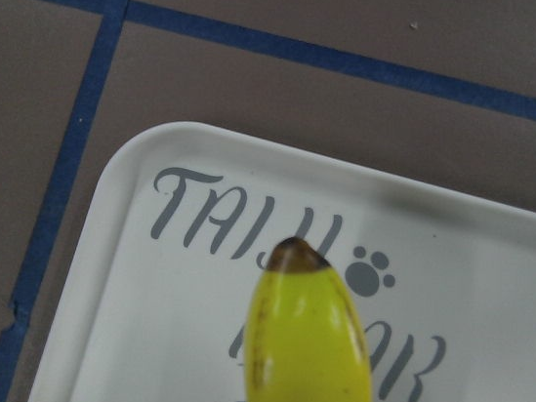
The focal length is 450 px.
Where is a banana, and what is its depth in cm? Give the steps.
Location: (305, 348)
Endpoints: (244, 329), (360, 326)
Apparent size = sqrt((360 - 244)^2 + (329 - 326)^2) = 116 px
Physical size ≈ 3.8 cm
Depth = focal length * physical size / apparent size = 450 * 3.8 / 116 = 14.7 cm
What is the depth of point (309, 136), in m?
0.190
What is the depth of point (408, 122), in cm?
19.0
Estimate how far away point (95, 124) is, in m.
0.191
